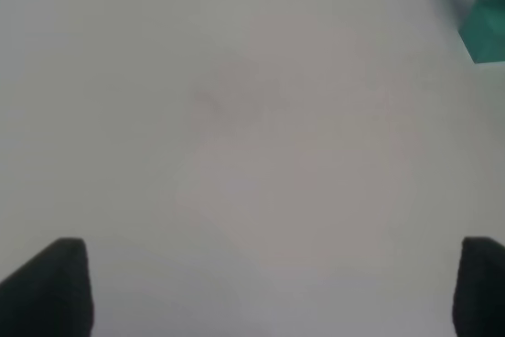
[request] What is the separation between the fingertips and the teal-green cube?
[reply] 39.5 cm.
